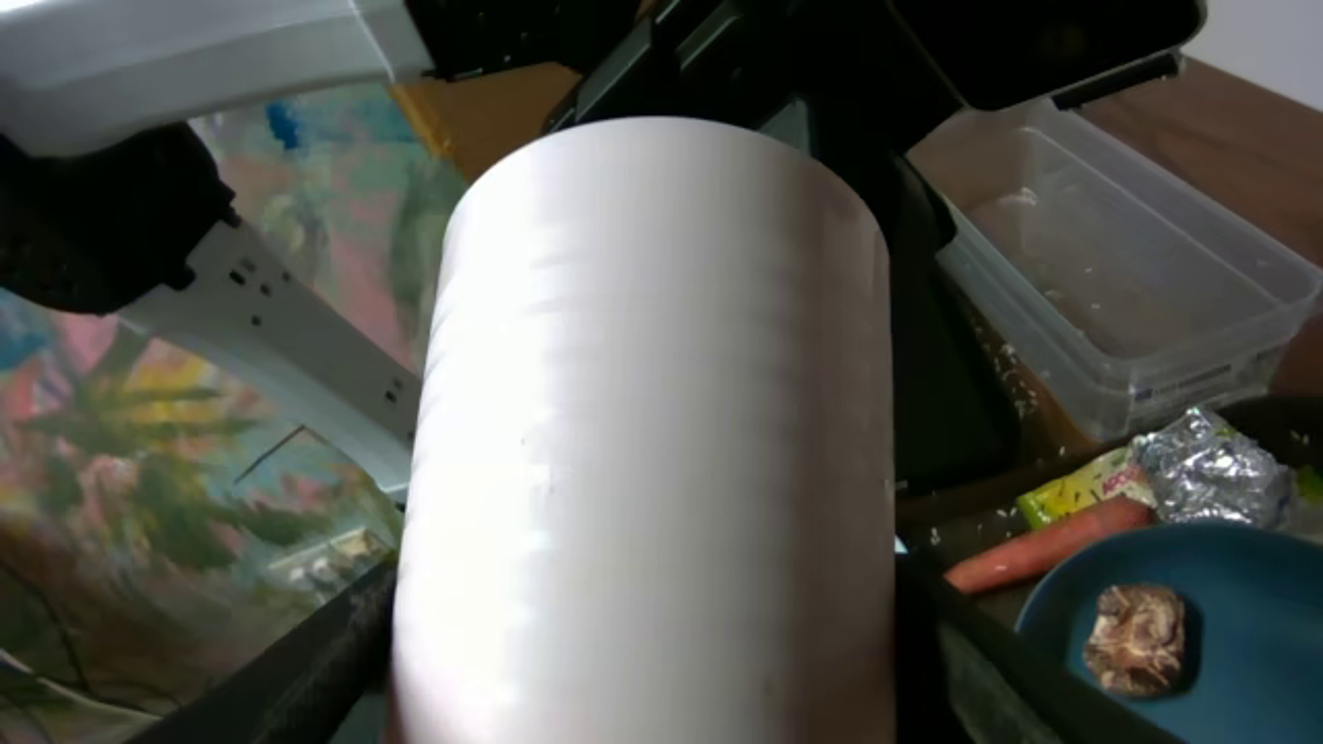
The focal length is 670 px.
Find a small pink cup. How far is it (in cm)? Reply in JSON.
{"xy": [643, 414], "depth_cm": 7.2}
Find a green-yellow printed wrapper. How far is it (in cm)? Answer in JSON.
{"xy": [1065, 497], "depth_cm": 43.4}
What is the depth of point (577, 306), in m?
0.076
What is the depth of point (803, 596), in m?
0.071
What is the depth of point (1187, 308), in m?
0.476
